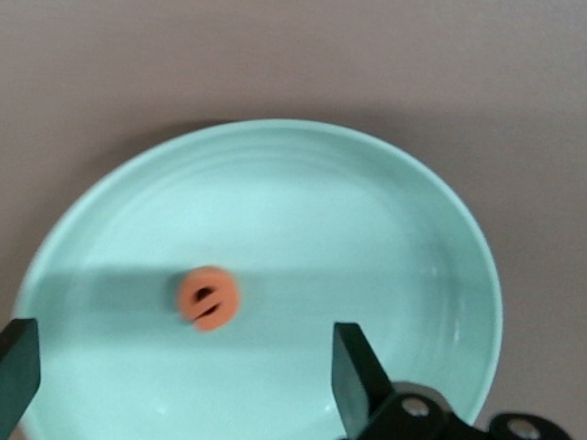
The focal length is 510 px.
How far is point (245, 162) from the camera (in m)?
0.200
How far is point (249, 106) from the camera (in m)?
0.204
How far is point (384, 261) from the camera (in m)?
0.219
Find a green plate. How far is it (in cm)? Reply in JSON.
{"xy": [324, 189], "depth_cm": 20.8}
